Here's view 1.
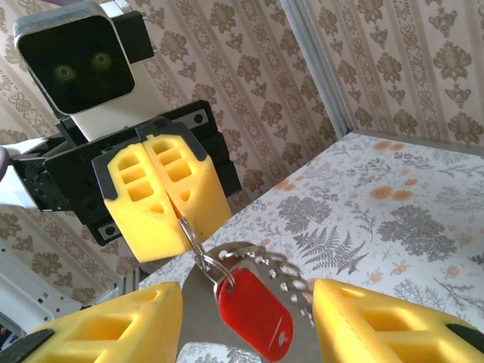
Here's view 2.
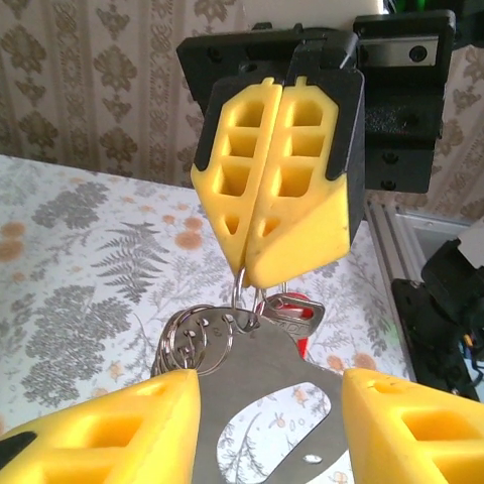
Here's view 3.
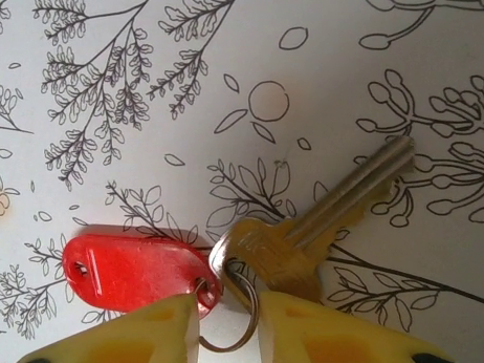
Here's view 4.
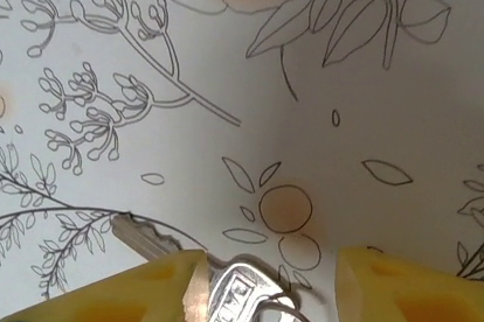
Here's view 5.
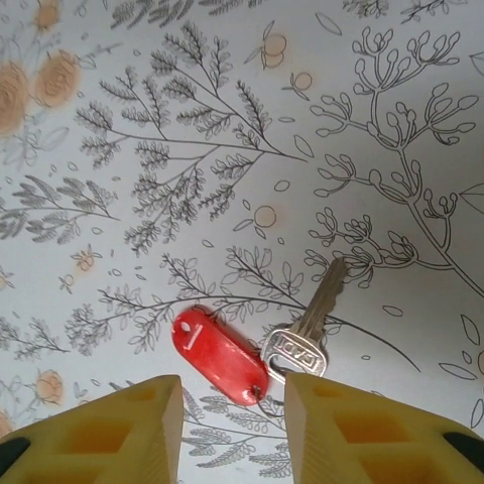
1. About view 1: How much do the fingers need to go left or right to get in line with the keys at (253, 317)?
It's 0.003 m right.
